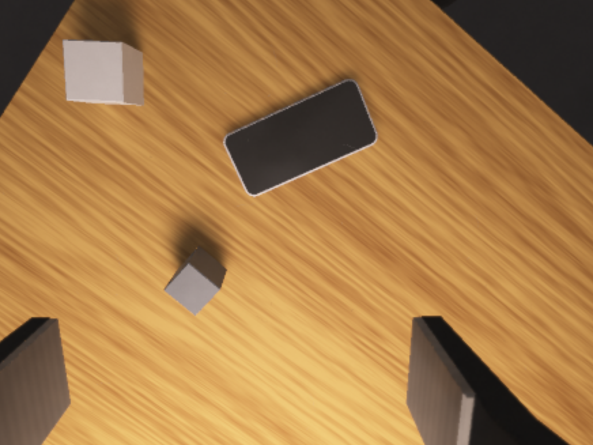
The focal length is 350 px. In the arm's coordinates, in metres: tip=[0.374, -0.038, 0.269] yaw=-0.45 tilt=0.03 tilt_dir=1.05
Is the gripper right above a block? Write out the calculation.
Block: at (196, 281)
Going straight down, the gripper lands at: (267, 177)
Offset right in the image ≈ -0.067 m
Offset up in the image ≈ -0.091 m
Image right, in the arm's axes = (cos(yaw), sin(yaw)) = (cos(-0.45), sin(-0.45)) = (0.900, -0.435)
Image up, in the arm's axes = (-sin(yaw), cos(yaw)) = (0.435, 0.900)
Move = offset right × image right + offset up × image up = -0.067 × (0.900, -0.435) + (-0.091) × (0.435, 0.900) = (-0.100, -0.053) m
Goal = tip + move = (0.374, -0.038) + (-0.100, -0.053) = (0.274, -0.091) m
Distance to move = √((-0.100)² + (-0.053)²) = 0.113 m
Lined up (within 0.02 m)? 0.113 ≥ 0.02, so no
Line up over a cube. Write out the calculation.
Cube: at (102, 72)
Going straight down, the gripper lands at: (267, 177)
Offset right in the image ≈ -0.136 m
Offset up in the image ≈ 0.096 m
Image right, in the arm's axes = (cos(yaw), sin(yaw)) = (cos(-0.45), sin(-0.45)) = (0.900, -0.435)
Image up, in the arm's axes = (-sin(yaw), cos(yaw)) = (0.435, 0.900)
Move = offset right × image right + offset up × image up = -0.136 × (0.900, -0.435) + 0.096 × (0.435, 0.900) = (-0.081, 0.146) m
Goal = tip + move = (0.374, -0.038) + (-0.081, 0.146) = (0.293, 0.108) m
Distance to move = √((-0.081)² + 0.146²) = 0.167 m
Lined up already (within 0.02 m)? 0.167 ≥ 0.02, so no
